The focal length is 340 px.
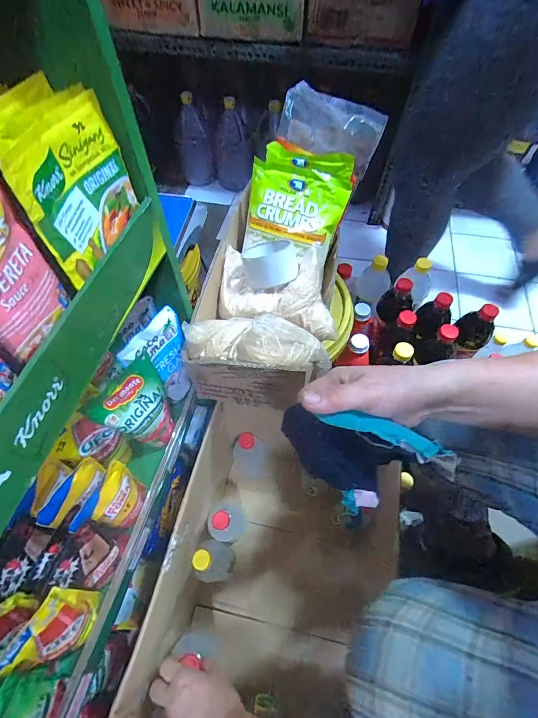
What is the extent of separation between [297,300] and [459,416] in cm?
27.2

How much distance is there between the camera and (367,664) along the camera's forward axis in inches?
10.02

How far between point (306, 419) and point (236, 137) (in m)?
1.34

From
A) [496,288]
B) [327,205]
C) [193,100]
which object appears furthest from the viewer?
[193,100]

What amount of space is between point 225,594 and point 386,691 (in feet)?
1.65

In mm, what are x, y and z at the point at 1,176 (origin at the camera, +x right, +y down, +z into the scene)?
(-157, -107, 201)

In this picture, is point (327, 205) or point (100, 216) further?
point (327, 205)

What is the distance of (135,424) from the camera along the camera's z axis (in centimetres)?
44.2

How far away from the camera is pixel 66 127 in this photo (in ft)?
0.80

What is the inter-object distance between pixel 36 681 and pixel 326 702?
0.48 meters

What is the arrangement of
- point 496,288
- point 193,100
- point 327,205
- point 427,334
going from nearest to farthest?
point 327,205 < point 427,334 < point 496,288 < point 193,100

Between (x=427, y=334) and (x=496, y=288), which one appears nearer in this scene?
(x=427, y=334)

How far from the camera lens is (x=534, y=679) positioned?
0.784ft

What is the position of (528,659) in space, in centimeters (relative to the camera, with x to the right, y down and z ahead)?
(18.8, 21.7, 24.8)

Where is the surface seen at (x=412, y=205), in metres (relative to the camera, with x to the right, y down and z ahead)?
(0.308, -0.327, 0.732)

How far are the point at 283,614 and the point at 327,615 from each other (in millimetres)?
81

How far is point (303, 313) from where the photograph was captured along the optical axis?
504 millimetres

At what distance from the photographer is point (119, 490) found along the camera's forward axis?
0.40 metres

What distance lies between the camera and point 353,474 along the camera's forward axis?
11.28 inches

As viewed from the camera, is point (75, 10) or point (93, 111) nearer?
point (75, 10)

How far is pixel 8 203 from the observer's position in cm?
21.2

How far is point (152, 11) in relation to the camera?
857 millimetres

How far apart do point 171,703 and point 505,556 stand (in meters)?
0.56
